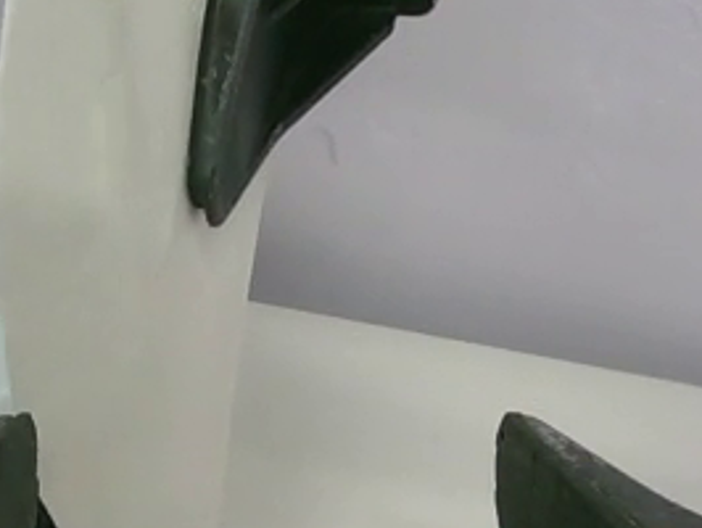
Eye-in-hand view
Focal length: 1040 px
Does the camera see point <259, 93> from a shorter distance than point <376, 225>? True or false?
True
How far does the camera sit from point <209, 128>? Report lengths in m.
0.181 m
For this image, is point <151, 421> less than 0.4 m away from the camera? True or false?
True
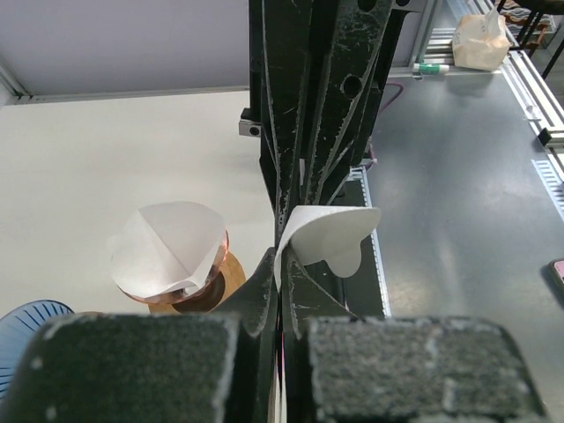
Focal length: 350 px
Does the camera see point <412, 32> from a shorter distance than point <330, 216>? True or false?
False
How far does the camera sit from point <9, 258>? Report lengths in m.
0.611 m
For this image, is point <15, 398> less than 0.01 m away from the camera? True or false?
False
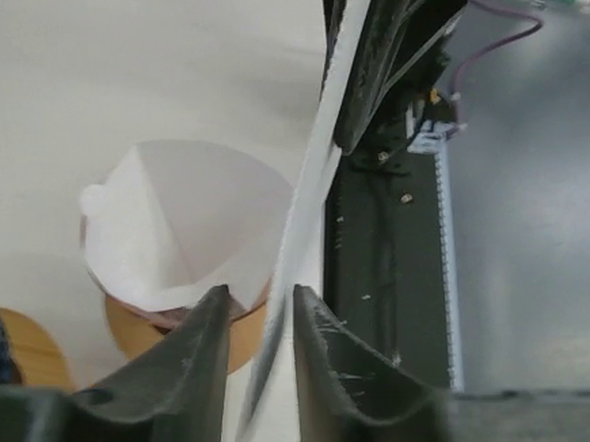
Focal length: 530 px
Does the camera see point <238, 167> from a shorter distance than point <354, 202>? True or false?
True
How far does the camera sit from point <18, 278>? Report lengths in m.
0.490 m
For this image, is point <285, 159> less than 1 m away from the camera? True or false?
True
